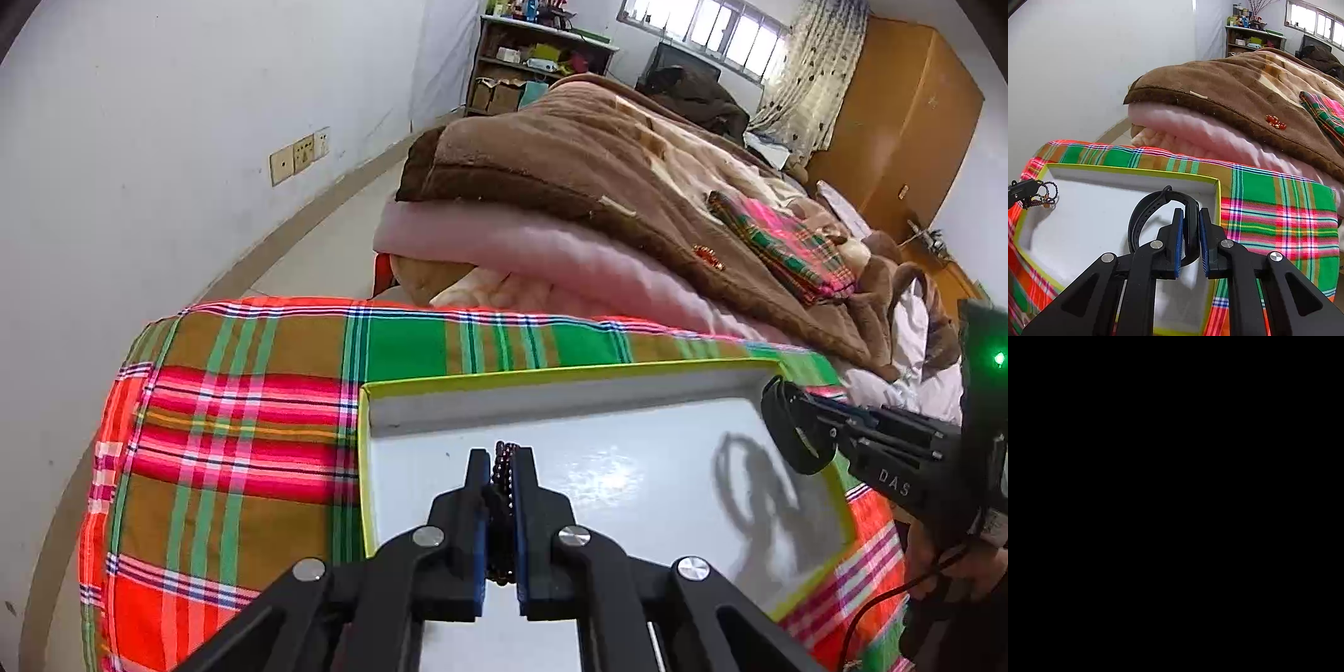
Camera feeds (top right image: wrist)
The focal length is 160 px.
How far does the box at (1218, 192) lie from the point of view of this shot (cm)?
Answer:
14.3 cm, roughly.
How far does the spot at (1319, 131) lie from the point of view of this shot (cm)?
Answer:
27.0 cm, roughly.
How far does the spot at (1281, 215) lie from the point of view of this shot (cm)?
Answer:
14.6 cm, roughly.
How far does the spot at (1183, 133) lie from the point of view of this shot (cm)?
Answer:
31.5 cm, roughly.
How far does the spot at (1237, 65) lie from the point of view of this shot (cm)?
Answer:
40.3 cm, roughly.
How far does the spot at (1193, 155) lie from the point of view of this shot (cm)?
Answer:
33.9 cm, roughly.
